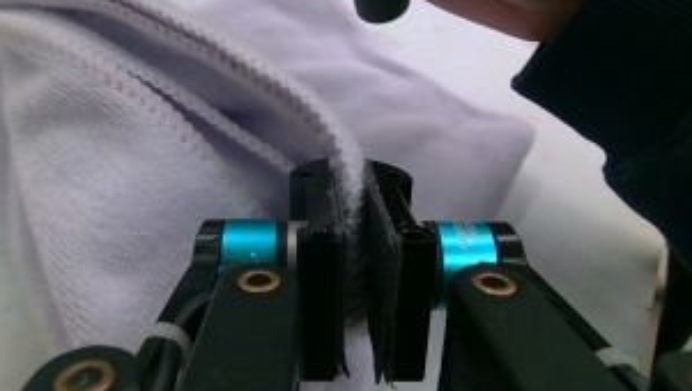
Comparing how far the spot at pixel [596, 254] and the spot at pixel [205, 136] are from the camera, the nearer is the spot at pixel [205, 136].
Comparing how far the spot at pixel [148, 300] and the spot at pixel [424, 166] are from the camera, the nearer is the spot at pixel [148, 300].
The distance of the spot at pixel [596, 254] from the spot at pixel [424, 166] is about 0.107 m.
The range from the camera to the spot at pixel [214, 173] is 0.120 m.
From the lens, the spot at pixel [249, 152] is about 0.124 m away.
